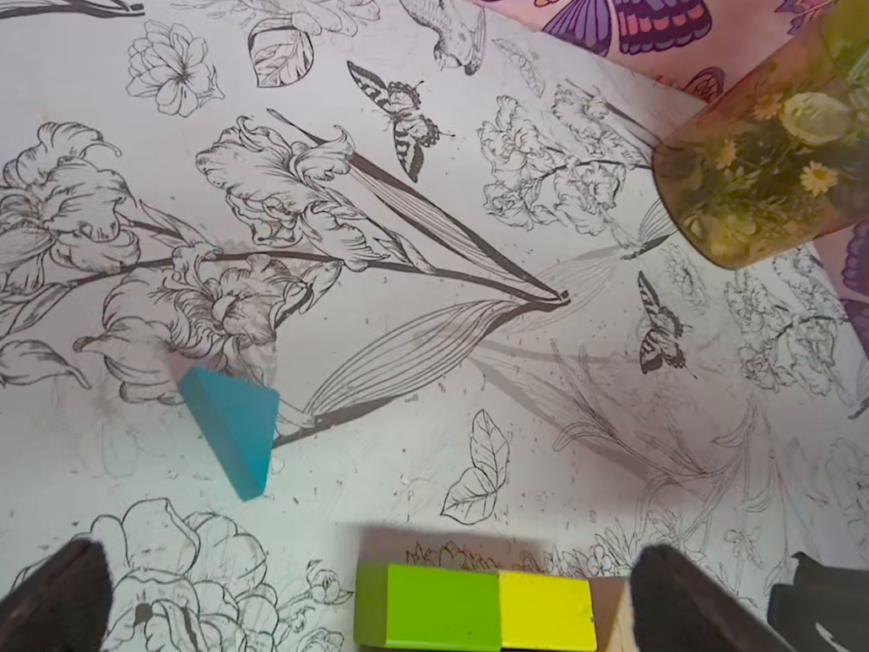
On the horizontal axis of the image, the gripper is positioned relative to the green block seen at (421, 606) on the left.
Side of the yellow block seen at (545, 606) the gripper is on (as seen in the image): left
